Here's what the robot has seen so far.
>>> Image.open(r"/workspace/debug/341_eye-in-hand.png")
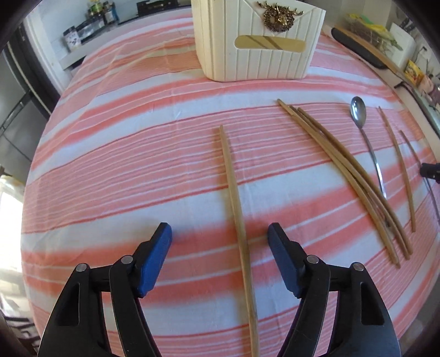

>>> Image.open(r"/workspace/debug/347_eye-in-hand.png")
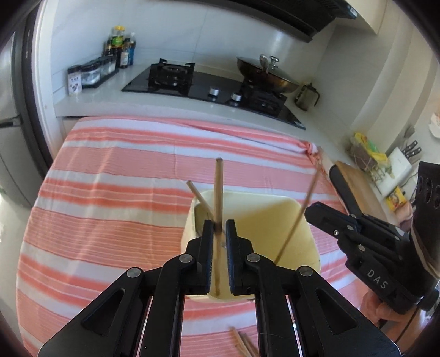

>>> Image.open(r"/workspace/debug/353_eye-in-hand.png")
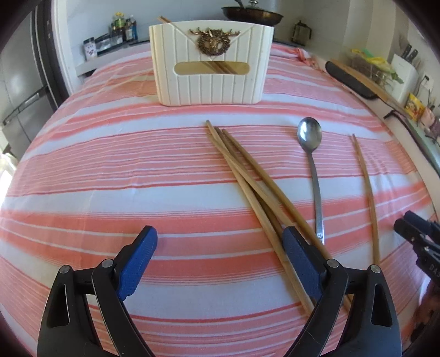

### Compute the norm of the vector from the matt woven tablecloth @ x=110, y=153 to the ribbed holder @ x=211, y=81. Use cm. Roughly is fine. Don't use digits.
Fifteen centimetres

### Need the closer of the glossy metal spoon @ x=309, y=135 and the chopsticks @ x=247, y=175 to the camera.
The chopsticks

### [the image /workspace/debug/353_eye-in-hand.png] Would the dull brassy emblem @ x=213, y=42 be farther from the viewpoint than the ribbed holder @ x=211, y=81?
No

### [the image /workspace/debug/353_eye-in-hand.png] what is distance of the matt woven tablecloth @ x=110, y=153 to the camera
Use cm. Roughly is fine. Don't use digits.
Sixteen centimetres

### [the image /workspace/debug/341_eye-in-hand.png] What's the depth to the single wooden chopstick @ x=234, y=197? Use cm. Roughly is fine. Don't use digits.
Thirteen centimetres

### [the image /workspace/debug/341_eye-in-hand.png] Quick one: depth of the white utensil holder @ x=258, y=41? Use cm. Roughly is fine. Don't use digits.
Fourteen centimetres

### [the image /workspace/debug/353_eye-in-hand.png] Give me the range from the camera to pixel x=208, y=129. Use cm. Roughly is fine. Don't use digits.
Nineteen centimetres

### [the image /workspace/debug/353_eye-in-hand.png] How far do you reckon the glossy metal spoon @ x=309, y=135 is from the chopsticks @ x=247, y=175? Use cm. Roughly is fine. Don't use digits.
Ten centimetres

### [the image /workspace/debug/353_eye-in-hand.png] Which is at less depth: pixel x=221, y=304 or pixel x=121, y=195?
Pixel x=221, y=304

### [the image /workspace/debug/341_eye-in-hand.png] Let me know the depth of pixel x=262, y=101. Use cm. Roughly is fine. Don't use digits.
Seventeen centimetres

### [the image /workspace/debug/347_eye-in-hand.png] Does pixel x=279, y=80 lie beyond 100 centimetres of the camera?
No

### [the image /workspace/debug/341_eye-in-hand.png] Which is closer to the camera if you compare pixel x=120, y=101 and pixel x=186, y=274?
Pixel x=186, y=274

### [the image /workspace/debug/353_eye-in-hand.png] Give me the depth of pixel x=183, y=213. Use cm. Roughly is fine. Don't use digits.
Thirteen centimetres

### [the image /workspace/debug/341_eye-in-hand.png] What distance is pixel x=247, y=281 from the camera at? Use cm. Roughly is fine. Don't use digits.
Ten centimetres

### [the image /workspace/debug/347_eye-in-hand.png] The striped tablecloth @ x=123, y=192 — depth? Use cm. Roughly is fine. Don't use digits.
Twenty-nine centimetres

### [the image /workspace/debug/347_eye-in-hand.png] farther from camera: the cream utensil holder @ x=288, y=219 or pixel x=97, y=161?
Pixel x=97, y=161

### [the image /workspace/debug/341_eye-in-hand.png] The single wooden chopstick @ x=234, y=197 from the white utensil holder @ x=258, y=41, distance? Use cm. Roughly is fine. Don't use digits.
Seventeen centimetres

